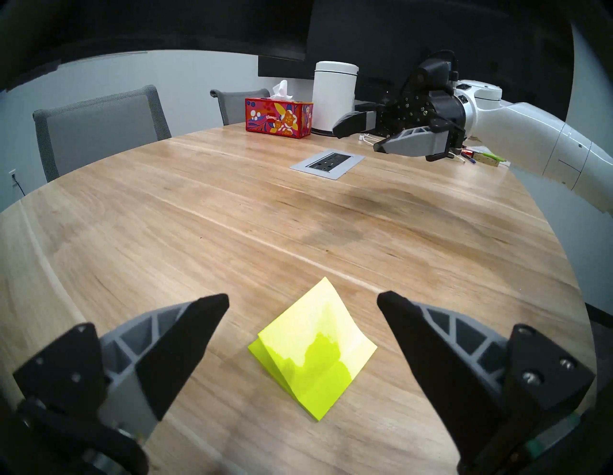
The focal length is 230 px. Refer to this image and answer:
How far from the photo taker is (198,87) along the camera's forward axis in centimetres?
167.3

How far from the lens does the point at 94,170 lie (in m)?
0.477

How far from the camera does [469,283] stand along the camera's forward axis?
10.56 inches

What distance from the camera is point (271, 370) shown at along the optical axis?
0.562ft

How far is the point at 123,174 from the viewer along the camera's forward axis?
46.2 cm

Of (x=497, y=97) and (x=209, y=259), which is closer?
(x=209, y=259)

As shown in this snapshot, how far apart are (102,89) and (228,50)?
248.4 centimetres

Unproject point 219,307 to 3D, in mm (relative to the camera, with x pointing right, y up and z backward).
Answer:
(-38, -32, -101)

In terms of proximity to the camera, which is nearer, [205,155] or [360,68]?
[205,155]

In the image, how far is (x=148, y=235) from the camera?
11.49 inches

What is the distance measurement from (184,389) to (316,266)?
6.90 inches

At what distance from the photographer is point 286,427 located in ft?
0.459

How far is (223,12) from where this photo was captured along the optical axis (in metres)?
0.204

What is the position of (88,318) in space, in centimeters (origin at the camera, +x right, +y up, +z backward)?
(-20.5, -7.8, -18.3)

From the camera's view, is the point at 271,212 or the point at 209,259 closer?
the point at 209,259

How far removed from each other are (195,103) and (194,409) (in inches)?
85.69

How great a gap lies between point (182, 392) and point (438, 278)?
0.941 ft
